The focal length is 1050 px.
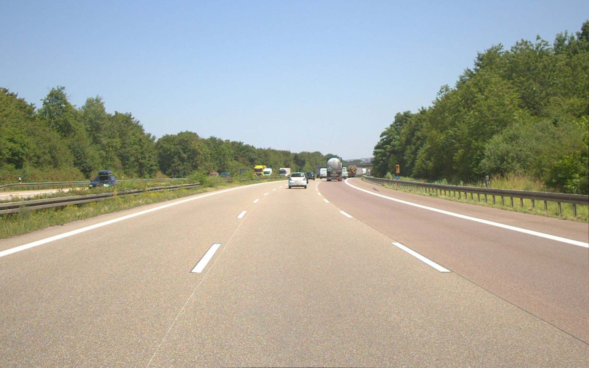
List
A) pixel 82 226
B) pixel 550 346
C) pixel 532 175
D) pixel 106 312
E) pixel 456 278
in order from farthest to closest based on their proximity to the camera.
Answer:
pixel 532 175 → pixel 82 226 → pixel 456 278 → pixel 106 312 → pixel 550 346

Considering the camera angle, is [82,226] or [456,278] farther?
[82,226]

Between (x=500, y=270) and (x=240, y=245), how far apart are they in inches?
288

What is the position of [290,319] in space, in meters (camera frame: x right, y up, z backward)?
(-0.02, -1.46, -11.09)

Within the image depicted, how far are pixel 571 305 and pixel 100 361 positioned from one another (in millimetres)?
5996

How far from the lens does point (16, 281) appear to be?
1502cm

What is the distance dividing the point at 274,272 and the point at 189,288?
2.47 m

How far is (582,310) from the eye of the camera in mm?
11743

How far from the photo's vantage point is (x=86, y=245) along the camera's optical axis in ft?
72.5

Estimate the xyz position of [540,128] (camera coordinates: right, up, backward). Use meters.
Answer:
(17.69, 3.71, -75.10)

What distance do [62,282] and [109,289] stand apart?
126 cm

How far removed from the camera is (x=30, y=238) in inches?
978

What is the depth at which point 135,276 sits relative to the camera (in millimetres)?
15584

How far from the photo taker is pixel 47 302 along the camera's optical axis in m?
12.4

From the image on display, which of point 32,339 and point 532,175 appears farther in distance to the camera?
point 532,175

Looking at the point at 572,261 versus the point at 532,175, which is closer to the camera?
the point at 572,261

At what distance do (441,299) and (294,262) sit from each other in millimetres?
5510

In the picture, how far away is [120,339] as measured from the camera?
31.6 feet

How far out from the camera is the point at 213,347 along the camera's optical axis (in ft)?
30.2

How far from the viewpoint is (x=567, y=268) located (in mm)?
16963

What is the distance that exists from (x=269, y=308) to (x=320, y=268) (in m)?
5.11

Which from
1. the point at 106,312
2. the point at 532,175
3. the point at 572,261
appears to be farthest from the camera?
the point at 532,175

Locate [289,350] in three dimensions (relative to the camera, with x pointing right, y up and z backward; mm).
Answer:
(-24, -1457, -9037)
